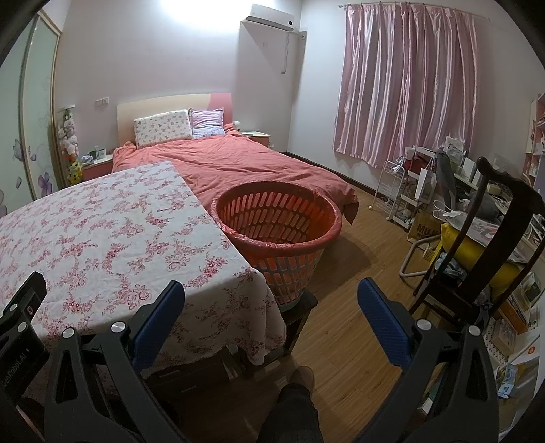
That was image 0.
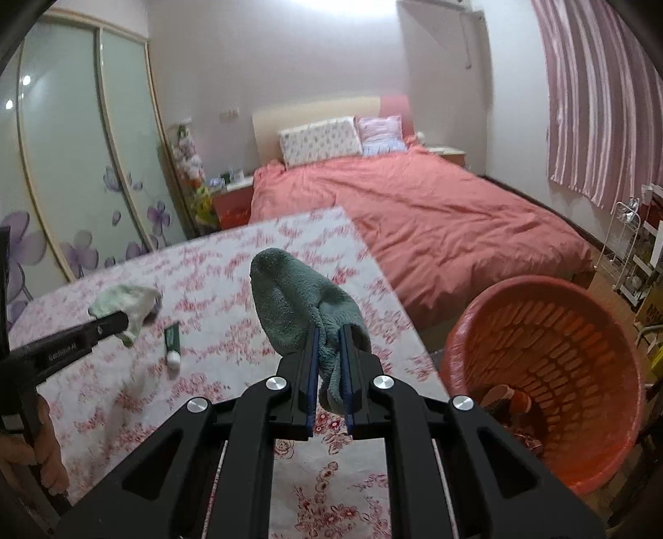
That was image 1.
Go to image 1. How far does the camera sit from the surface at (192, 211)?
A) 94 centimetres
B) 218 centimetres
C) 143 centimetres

B

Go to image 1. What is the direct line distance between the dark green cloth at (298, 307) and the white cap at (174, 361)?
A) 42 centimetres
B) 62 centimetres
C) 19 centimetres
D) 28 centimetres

C

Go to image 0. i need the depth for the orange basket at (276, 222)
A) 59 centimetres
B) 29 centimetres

A

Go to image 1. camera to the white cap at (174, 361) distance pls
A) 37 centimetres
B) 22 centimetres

B

